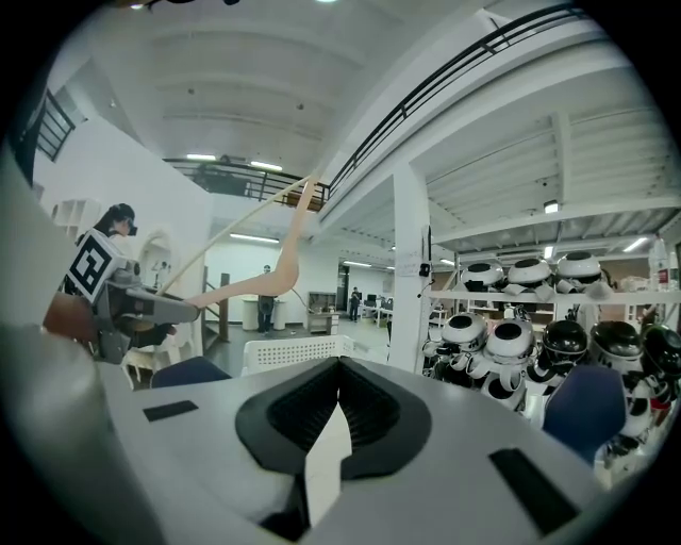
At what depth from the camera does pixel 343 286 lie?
5.26 meters

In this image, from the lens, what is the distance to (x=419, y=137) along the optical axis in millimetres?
1113

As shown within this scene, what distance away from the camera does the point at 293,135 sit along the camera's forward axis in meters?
3.90

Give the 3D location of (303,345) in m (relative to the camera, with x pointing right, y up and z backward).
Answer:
(-0.130, -0.253, -0.521)

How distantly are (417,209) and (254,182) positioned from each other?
3.37 meters

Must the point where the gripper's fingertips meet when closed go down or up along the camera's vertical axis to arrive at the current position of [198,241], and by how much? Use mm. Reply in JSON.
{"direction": "up", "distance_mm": 363}

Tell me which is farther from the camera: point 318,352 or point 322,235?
point 322,235

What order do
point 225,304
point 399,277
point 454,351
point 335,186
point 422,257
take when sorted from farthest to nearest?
point 335,186
point 225,304
point 399,277
point 422,257
point 454,351

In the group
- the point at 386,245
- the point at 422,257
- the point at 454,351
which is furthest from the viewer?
the point at 386,245

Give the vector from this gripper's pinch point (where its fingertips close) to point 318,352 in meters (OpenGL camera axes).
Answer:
(-0.076, -0.241, -0.441)

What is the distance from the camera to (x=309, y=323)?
4358mm

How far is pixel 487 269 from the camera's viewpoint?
88.2 cm

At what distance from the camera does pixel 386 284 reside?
585.4 centimetres

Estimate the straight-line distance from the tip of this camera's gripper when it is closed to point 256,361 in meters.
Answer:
0.48

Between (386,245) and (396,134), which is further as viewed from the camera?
(386,245)

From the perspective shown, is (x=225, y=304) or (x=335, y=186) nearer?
(x=225, y=304)

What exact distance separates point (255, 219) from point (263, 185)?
799 millimetres

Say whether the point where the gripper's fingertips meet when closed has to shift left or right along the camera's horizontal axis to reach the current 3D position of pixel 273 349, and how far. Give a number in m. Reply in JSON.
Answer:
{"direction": "left", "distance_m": 0.210}

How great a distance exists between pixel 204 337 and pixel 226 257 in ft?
9.08

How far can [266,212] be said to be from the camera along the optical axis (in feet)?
9.80

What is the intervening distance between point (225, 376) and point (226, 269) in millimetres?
3909

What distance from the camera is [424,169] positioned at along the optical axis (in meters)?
1.33

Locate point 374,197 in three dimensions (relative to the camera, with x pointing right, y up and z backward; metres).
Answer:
(0.422, 0.967, -1.947)

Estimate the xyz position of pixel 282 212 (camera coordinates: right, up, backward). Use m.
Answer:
(-1.212, 1.235, -3.095)

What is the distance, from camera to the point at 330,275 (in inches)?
185.35

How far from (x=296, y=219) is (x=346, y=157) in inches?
182.63

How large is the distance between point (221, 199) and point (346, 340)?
3.70 meters
